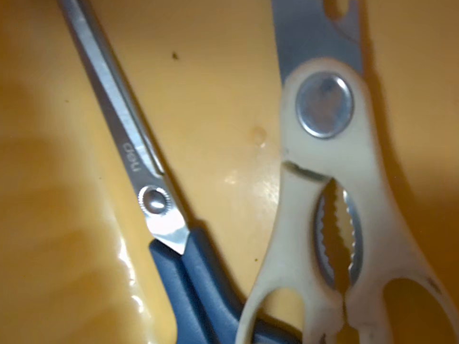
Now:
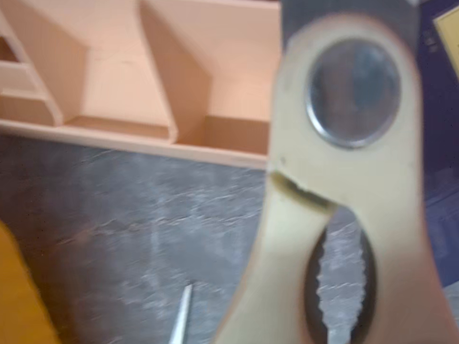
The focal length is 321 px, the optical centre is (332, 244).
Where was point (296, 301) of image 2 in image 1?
moved
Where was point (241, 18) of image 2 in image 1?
out of view
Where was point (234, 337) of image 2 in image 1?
moved
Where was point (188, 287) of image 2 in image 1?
out of view
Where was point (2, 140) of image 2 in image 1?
out of view
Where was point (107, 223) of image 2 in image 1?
out of view
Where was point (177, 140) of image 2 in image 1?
out of view
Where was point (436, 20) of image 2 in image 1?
out of view
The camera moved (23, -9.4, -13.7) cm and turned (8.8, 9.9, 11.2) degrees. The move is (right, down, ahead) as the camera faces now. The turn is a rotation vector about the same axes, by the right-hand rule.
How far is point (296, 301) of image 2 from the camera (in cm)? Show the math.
In image 1: it moved, so can't triangulate
Depth by eye ≈ 7.0 cm
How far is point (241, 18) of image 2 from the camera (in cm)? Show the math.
In image 1: out of view, so can't triangulate
Depth by eye ≈ 16.8 cm
